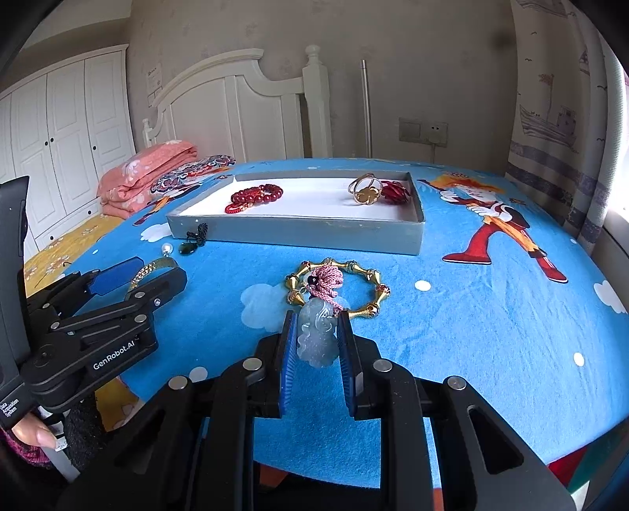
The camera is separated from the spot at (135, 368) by 12.2 centimeters.
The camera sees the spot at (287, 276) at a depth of 18.5 centimeters.
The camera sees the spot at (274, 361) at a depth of 7.7 centimeters.
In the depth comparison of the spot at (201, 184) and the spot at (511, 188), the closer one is the spot at (511, 188).
